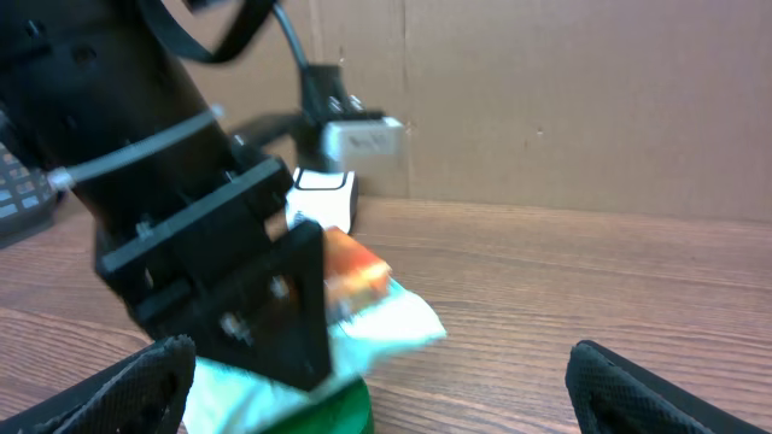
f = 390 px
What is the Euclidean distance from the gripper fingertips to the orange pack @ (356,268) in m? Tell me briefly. Something like 0.106 m.
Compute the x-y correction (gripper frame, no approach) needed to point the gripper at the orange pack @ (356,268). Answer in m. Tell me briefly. Go 0.014 m to the left and 0.036 m down.
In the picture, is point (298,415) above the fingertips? No.
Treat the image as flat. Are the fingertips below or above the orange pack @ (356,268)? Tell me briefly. The fingertips appear below the orange pack @ (356,268) in the image.
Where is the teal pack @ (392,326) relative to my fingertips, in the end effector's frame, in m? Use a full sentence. Go 0.005 m to the right, 0.062 m down and 0.085 m forward.
